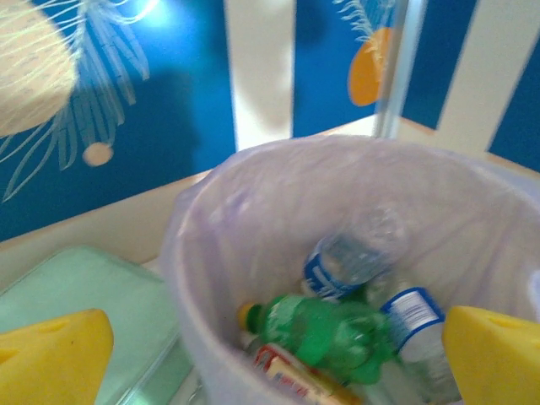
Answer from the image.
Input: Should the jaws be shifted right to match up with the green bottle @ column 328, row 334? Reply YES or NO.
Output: YES.
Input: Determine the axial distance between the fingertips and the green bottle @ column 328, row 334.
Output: 0.12 meters.
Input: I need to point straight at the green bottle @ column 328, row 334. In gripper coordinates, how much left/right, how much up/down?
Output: 0.04 meters to the right, 0.14 meters down.
